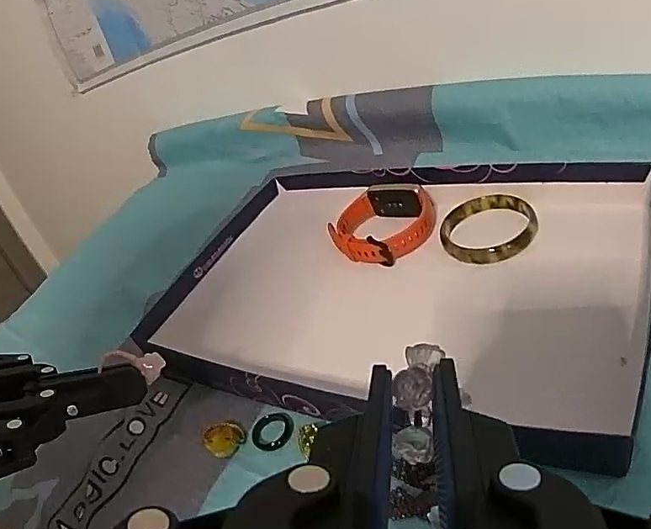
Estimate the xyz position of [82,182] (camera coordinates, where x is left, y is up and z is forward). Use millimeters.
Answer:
(511, 163, 984)

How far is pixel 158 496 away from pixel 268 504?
0.223m

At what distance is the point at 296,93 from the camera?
52.7 cm

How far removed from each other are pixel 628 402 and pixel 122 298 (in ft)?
1.322

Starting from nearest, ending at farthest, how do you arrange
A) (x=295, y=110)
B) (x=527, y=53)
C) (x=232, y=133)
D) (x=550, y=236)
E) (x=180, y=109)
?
1. (x=550, y=236)
2. (x=527, y=53)
3. (x=295, y=110)
4. (x=232, y=133)
5. (x=180, y=109)

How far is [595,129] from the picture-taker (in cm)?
35.1

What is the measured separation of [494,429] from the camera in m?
0.088

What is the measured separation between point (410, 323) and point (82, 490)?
0.754ft

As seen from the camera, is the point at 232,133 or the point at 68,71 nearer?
the point at 232,133

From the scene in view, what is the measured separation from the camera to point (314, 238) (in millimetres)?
387

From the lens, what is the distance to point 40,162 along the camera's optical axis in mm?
1057

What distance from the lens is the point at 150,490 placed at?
260 millimetres

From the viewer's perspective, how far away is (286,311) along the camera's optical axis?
1.091 feet

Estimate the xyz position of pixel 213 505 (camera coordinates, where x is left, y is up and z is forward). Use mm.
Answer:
(61, -121, 238)

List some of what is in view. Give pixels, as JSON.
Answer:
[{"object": "clear crystal bead bracelet", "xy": [415, 387]}, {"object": "pink corded bracelet", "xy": [145, 364]}, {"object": "orange watch", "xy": [385, 222]}, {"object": "dark green ring", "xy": [272, 433]}, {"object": "mottled amber bangle", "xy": [490, 230]}, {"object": "shallow dark-blue box", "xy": [650, 260]}]

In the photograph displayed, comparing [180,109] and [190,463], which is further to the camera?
[180,109]

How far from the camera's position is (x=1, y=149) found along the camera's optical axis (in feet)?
3.865

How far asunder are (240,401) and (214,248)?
0.136 meters
